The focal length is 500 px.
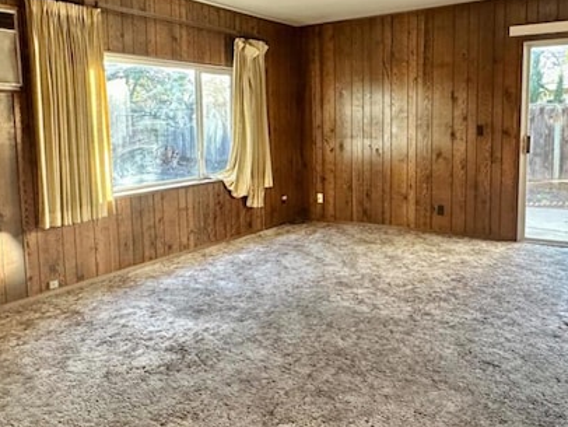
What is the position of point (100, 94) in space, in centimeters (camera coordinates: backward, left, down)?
(-398, 148, -96)

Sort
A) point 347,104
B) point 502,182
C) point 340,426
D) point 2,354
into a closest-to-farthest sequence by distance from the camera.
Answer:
1. point 340,426
2. point 2,354
3. point 502,182
4. point 347,104

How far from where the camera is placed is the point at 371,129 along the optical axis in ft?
19.5

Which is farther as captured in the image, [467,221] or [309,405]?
[467,221]

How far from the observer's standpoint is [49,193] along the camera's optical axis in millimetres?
3752

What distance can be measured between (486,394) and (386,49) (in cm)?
429

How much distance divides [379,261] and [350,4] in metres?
2.71

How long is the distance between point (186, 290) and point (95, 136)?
142cm

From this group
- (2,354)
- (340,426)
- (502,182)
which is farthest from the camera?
(502,182)

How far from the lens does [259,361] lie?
2.76 m

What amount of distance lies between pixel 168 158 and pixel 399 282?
248cm

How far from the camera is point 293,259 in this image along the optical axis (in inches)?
188

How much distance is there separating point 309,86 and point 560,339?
4.36m

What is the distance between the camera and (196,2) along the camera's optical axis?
15.8 ft

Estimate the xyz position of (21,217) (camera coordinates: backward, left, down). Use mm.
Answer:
(-3726, 1927, 22)

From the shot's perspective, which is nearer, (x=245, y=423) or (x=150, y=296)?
(x=245, y=423)

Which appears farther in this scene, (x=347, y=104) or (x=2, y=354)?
(x=347, y=104)

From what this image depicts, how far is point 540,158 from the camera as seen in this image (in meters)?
4.94

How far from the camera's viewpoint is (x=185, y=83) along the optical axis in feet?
16.2

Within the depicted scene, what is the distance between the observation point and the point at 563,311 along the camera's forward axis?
3.32 metres

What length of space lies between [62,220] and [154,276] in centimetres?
89

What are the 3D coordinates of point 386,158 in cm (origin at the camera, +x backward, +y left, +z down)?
(-589, -124, -66)

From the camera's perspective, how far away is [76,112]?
3.83m
